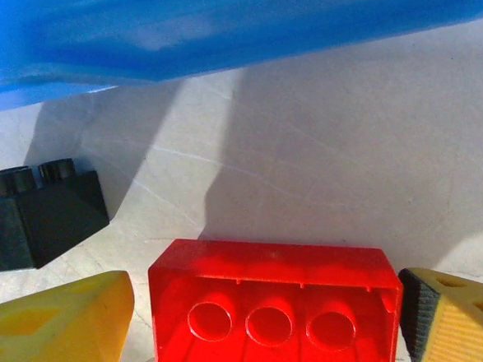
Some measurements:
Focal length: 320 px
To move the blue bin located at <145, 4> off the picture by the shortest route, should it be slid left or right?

left

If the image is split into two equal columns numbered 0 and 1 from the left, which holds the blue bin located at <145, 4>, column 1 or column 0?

column 0

